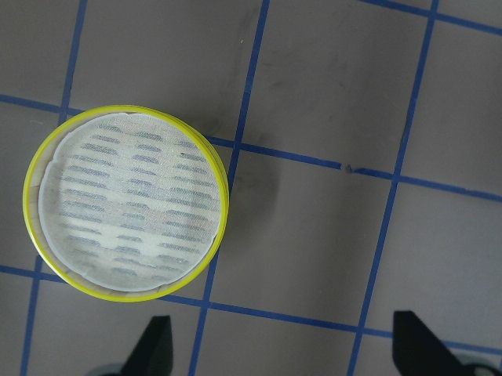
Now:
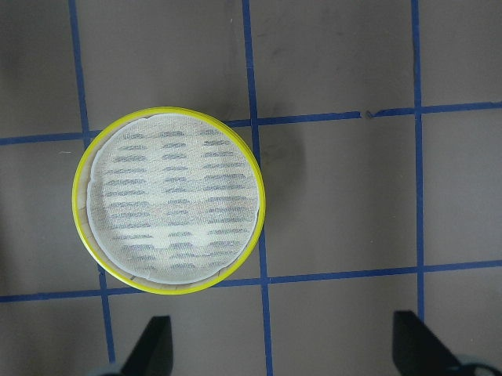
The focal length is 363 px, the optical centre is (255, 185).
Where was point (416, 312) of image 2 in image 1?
[346, 372]
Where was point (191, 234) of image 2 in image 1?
[142, 241]
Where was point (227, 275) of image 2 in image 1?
[166, 293]
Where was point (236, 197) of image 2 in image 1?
[197, 216]
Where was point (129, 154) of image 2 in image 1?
[100, 145]
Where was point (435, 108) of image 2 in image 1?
[412, 180]
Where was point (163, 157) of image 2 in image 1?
[134, 157]
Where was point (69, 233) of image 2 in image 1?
[17, 205]
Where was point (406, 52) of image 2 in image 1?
[399, 119]
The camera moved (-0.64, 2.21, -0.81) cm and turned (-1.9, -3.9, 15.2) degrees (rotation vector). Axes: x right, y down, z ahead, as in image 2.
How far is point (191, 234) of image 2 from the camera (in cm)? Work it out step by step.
Match in image 1: (142, 241)
Lens distortion: small
Without the rotation = (142, 241) rotated by (1.9, 3.9, -15.2) degrees = (185, 252)
Parallax in y = 252 − 234 = 18 px
Pixels from centre = 252 − 185 = 67 px
Depth = (focal length × move down − pixels from centre × move ahead) / parallax = (363 × 2.21 − 67 × (-0.81)) / 18 = (802.23 − (-54.27)) / 18 = 856.5 / 18 = 47.6 cm
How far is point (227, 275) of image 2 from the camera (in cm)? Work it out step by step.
Match in image 1: (166, 293)
Lens distortion: small
Without the rotation = (166, 293) rotated by (1.9, 3.9, -15.2) degrees = (221, 295)
Parallax in y = 295 − 275 = 20 px
Pixels from centre = 295 − 185 = 110 px
Depth = (focal length × move down − pixels from centre × move ahead) / parallax = (363 × 2.21 − 110 × (-0.81)) / 20 = (802.23 − (-89.1)) / 20 = 891.33 / 20 = 44.6 cm
